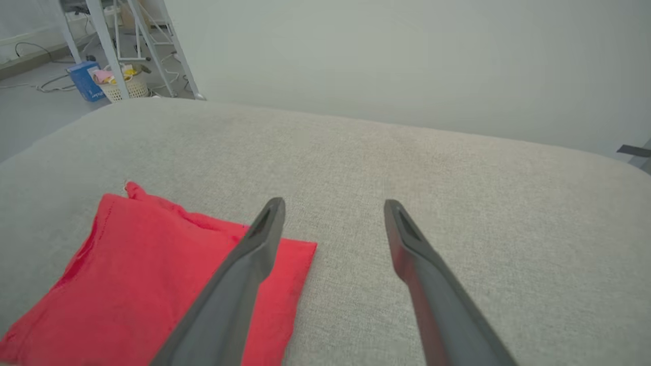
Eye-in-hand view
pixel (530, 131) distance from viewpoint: 54 cm.
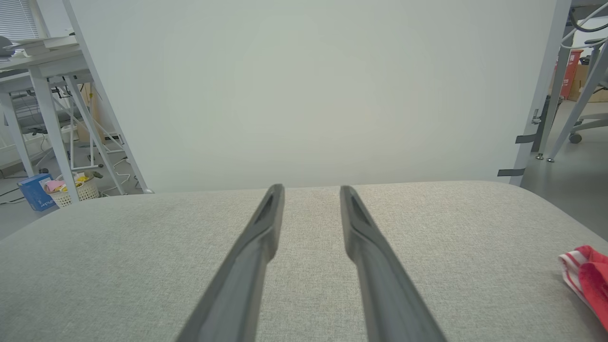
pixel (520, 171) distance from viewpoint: 59 cm.
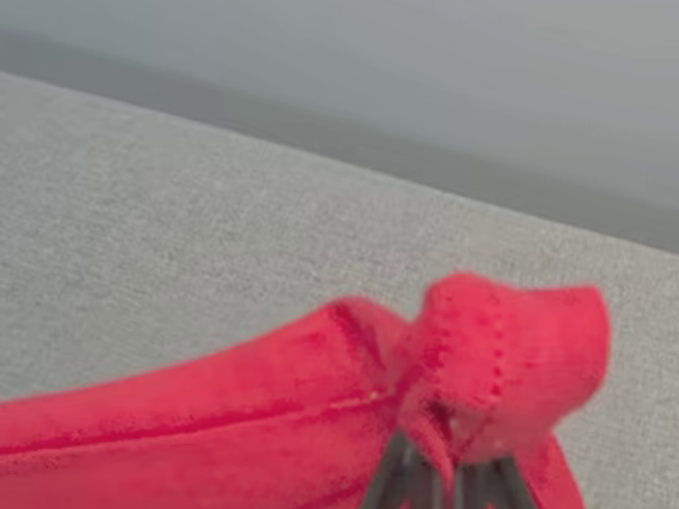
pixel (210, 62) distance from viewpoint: 69 cm.
